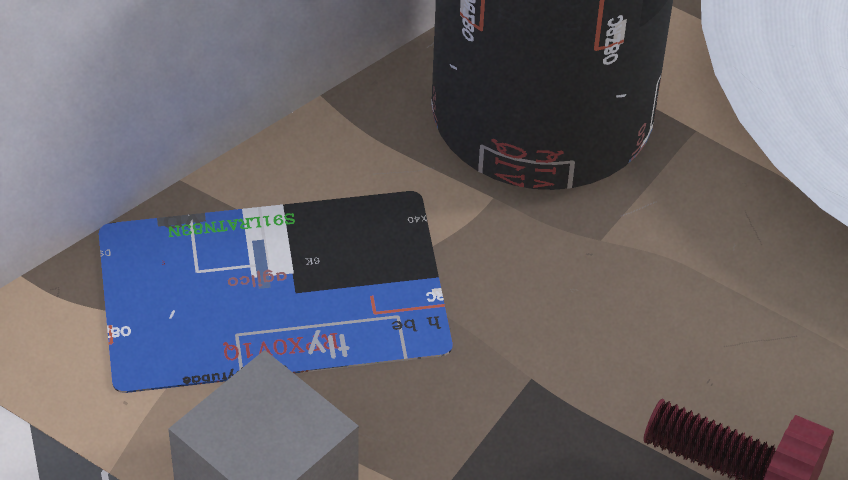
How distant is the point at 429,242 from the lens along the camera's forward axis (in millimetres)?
600

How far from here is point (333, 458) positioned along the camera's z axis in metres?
0.53

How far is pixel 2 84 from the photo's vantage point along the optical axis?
0.54m

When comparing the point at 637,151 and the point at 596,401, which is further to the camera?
the point at 637,151

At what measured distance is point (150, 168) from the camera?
1.966ft

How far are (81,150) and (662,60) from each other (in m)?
0.15

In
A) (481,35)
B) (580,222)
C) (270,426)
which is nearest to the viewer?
(270,426)

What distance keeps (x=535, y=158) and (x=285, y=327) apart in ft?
0.26

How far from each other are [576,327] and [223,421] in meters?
0.10

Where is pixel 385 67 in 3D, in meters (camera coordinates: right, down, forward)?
(-0.011, -0.048, 0.639)

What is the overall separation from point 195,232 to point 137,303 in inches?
1.06

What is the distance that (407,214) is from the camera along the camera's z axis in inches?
23.83

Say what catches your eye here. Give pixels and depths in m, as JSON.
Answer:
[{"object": "bolt", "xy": [737, 450], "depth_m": 0.540}]

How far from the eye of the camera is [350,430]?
526 millimetres

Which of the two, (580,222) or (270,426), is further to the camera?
(580,222)

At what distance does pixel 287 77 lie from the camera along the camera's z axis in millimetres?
615

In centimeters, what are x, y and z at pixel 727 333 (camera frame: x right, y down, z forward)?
(7.8, 2.4, 58.5)

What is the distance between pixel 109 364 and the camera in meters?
0.57
